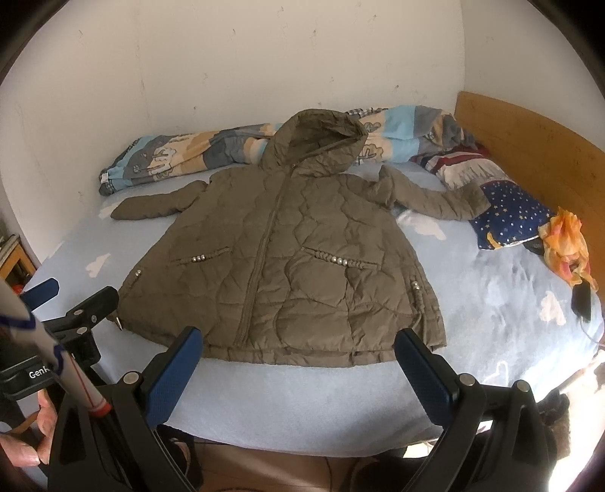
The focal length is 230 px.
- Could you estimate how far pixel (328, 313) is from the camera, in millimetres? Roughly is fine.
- 292 millimeters.
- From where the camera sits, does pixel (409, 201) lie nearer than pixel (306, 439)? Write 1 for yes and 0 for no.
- 0
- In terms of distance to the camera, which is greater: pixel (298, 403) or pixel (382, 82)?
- Pixel (382, 82).
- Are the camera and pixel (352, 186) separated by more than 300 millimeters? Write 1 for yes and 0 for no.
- 1
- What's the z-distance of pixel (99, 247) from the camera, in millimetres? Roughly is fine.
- 505 millimeters.
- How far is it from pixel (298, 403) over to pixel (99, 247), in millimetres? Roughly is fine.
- 681 millimeters.
